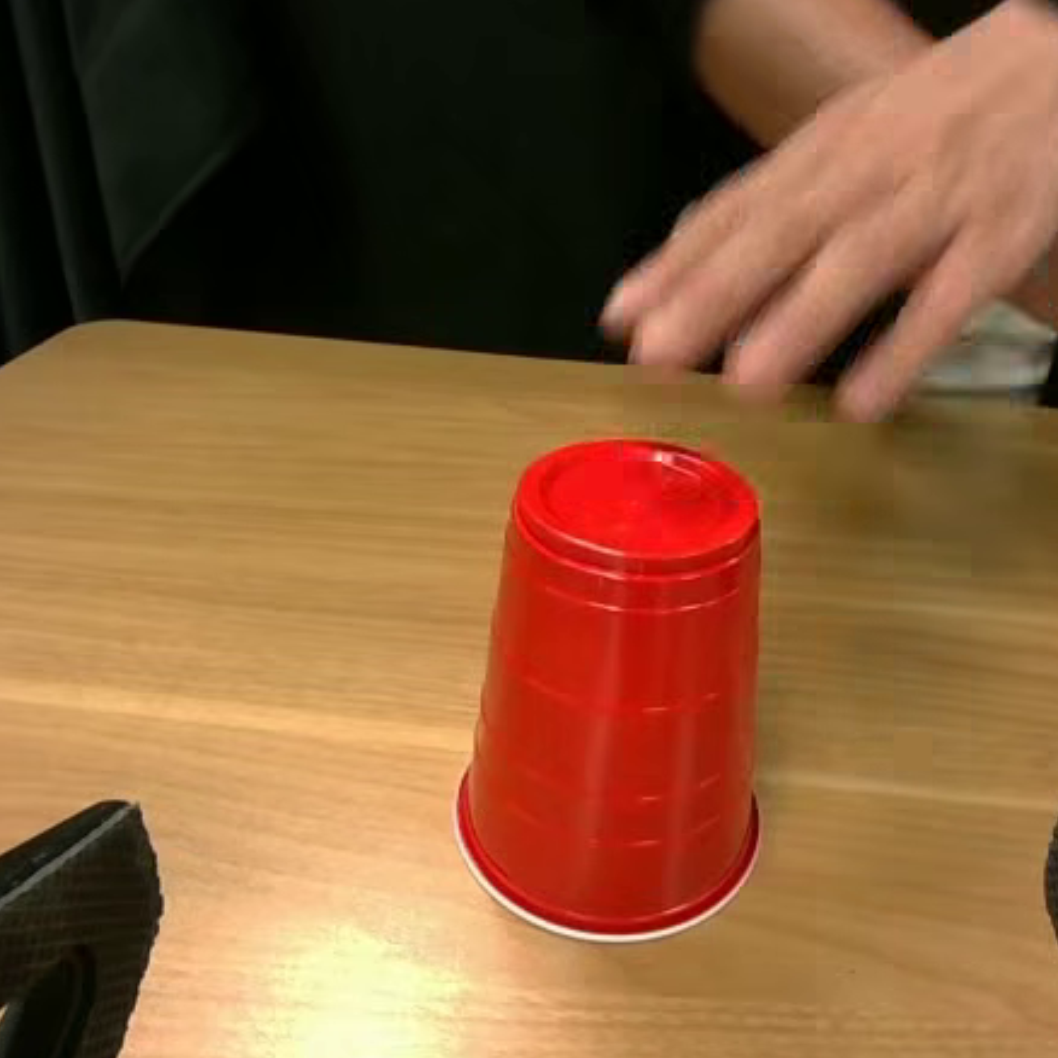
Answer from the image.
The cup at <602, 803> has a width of 7.1 cm.
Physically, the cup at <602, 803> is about 13.7 cm in length.
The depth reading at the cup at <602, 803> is 24.0 cm.
